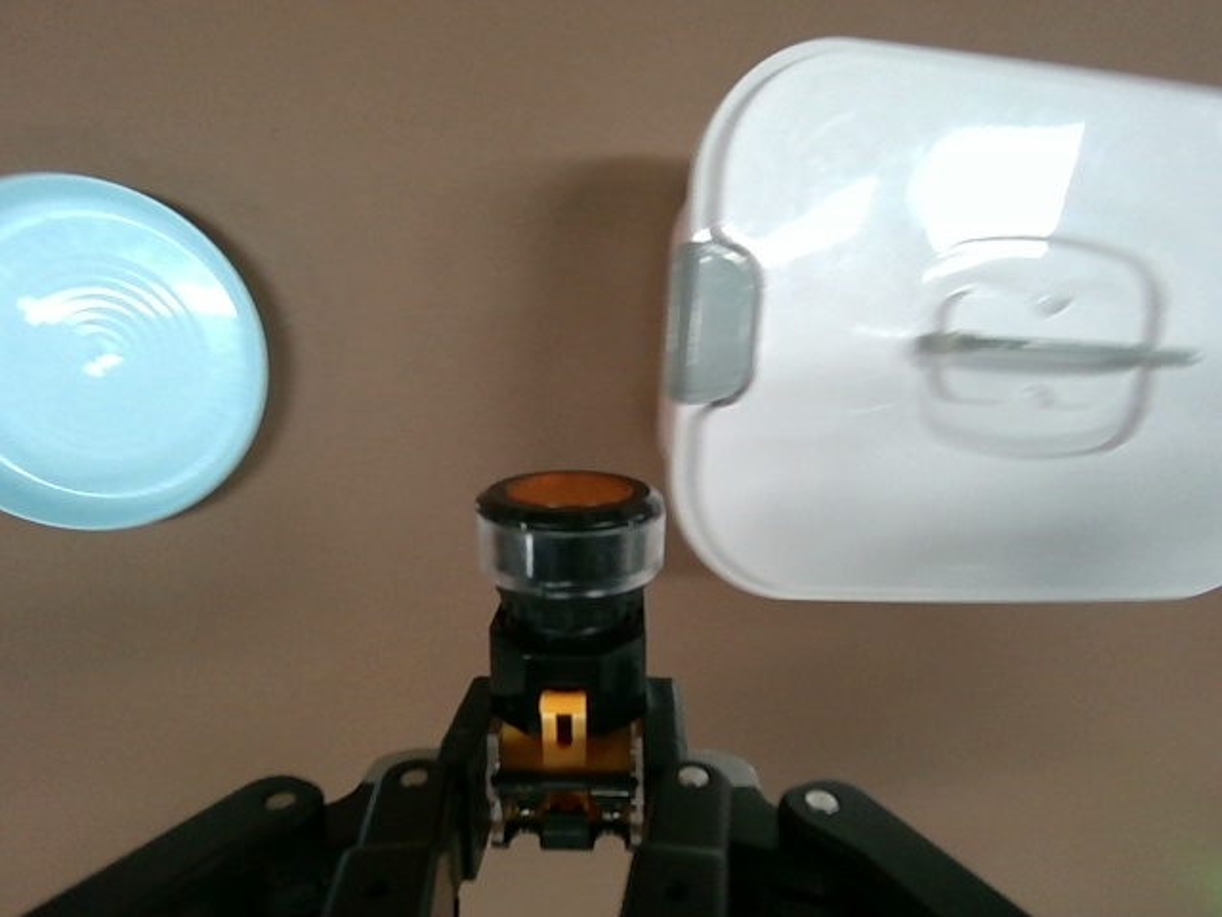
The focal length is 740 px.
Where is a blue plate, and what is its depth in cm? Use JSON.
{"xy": [134, 352], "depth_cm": 40.2}
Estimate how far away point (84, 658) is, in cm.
43.0
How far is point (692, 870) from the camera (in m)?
0.089
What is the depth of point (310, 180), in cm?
40.7
